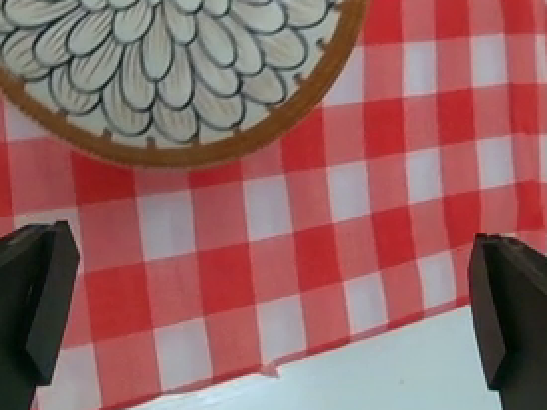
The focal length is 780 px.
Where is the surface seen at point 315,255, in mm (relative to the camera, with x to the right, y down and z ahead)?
(23, 27, 429)

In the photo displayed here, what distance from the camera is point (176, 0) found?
36.6cm

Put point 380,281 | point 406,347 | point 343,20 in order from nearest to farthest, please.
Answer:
point 343,20, point 380,281, point 406,347

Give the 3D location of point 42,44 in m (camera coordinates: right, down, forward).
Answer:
(-0.099, -0.069, 0.334)

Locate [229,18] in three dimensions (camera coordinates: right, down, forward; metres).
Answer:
(-0.021, -0.092, 0.381)

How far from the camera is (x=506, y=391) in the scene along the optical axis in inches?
5.31

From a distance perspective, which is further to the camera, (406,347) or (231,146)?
(406,347)

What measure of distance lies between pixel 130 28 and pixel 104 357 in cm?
15.3

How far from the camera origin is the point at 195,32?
37.3 cm

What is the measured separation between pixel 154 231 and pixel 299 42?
0.117m

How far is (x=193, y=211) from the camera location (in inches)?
15.32

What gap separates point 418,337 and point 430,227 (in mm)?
72

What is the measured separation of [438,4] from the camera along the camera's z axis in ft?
1.481

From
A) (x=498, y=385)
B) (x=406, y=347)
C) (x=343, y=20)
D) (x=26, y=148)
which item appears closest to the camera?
(x=498, y=385)

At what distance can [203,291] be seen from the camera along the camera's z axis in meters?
0.395

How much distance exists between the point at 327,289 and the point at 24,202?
169 mm

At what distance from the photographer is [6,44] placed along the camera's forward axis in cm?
31.7

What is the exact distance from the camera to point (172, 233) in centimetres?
38.5

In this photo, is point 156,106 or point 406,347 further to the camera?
point 406,347

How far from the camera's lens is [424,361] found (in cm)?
50.0

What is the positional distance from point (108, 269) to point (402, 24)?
8.37 inches

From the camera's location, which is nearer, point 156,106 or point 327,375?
point 156,106

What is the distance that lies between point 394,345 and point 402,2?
0.677 feet
